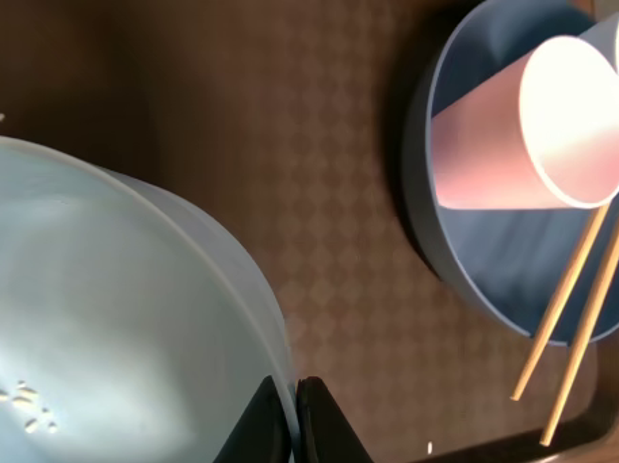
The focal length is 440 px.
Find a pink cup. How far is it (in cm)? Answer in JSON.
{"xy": [557, 100], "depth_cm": 21.9}
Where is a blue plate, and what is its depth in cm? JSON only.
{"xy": [496, 252], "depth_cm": 28.3}
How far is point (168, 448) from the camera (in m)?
0.135
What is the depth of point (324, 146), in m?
0.242
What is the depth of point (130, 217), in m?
0.120
